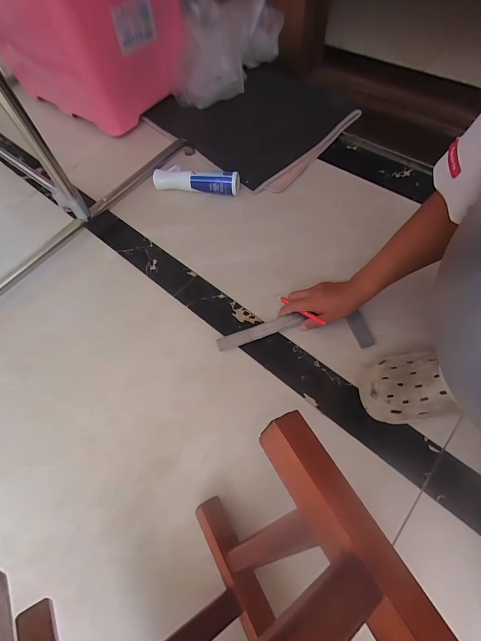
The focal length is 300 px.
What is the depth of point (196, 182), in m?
0.812
